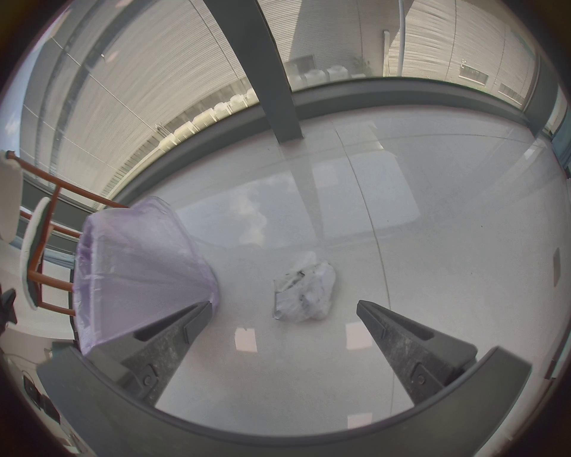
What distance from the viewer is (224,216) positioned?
35.2 cm

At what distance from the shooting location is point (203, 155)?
0.442 m

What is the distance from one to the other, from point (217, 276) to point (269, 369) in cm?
21.8

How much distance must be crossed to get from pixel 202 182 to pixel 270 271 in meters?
0.333

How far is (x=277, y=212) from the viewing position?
31.5 centimetres

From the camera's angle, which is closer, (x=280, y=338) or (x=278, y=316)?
(x=278, y=316)

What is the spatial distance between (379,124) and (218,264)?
0.516m

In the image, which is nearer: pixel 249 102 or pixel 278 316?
pixel 278 316

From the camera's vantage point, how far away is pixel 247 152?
1.300 feet

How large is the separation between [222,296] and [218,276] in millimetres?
44

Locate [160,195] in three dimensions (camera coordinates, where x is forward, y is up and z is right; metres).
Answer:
(0.479, 0.127, -0.470)

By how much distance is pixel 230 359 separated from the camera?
0.248 metres

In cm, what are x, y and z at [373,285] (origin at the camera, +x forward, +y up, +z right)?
(22.6, -9.5, 15.1)

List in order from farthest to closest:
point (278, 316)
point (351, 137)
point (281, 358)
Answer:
point (351, 137) > point (281, 358) > point (278, 316)

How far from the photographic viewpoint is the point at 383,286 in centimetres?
22.0

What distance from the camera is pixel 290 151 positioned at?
0.354m

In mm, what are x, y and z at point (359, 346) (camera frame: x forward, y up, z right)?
(202, -195, 126)

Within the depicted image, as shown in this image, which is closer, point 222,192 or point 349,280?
point 349,280

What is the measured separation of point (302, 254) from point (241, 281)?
0.133 meters

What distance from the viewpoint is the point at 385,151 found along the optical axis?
0.283 metres

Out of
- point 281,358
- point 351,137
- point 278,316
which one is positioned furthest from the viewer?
point 351,137

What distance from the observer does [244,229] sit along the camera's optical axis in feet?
1.068

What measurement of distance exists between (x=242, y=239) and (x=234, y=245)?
23 millimetres
